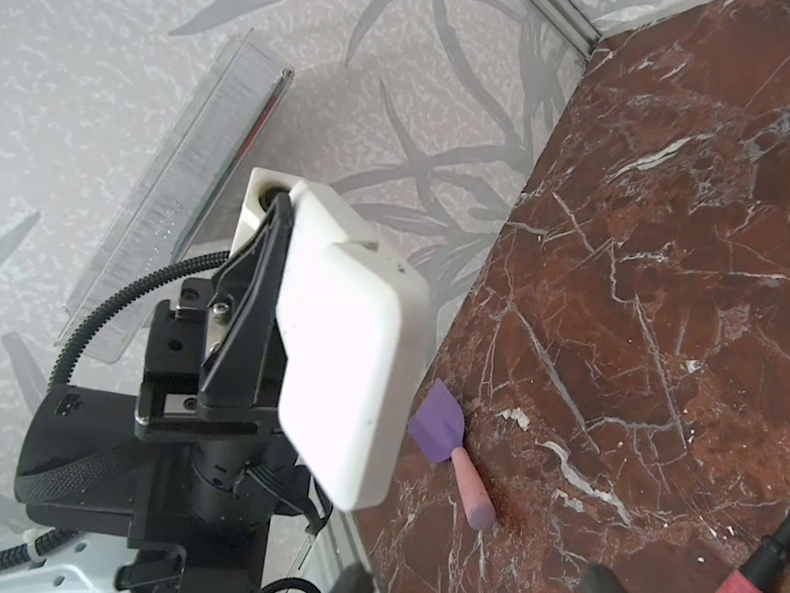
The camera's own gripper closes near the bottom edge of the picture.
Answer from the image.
Operator: How far in the gripper's pointing direction does the screwdriver seen at x=778, y=552 lie beyond the fingertips, in cm?
Robot: 12.6
Operator: Horizontal alignment with the screwdriver seen at x=778, y=552 requires moving which way, left or right?
Robot: right
Operator: What's the distance from the claw tips to the small spatula seen at x=471, y=490, in cm?
Robot: 40.7
